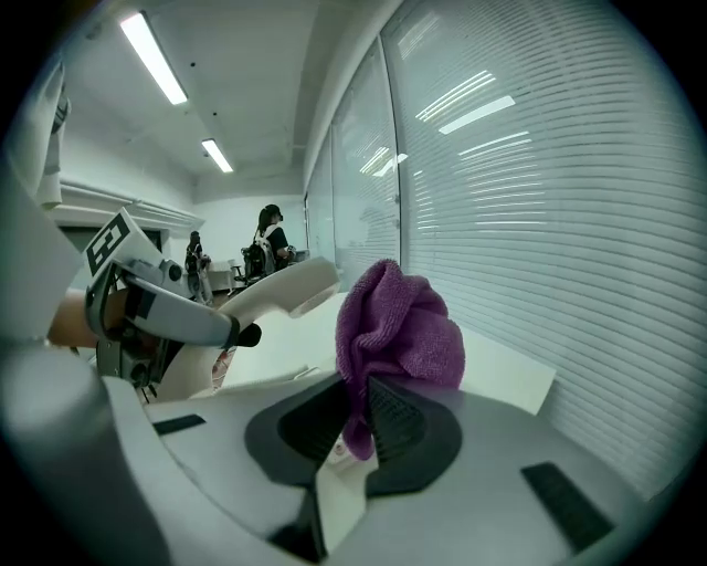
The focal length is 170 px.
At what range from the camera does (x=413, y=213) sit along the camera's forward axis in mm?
614

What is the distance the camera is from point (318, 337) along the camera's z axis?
1.369 ft

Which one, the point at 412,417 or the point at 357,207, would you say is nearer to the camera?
the point at 412,417

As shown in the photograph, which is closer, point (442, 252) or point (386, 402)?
point (386, 402)

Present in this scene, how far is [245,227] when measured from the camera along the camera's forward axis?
362.5 centimetres

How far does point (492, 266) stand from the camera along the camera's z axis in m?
0.359

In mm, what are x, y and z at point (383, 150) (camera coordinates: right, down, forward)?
(144, -668, 691)

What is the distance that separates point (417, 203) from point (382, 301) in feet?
2.075

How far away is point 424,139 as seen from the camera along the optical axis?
0.468 m

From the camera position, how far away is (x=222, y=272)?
11.345 feet

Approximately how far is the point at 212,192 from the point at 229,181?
50.9 cm

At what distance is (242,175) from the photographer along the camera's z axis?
10.888ft

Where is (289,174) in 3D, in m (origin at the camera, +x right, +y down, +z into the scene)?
(-1.714, -2.938, 3.768)

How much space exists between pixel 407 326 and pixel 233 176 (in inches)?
205.86

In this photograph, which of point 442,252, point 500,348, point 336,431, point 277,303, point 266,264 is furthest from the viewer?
point 266,264

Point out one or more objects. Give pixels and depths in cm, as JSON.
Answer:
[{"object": "purple cloth", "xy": [397, 326], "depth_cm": 8.9}]

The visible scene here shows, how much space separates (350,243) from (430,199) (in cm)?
80.7

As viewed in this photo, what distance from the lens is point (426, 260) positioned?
588 mm
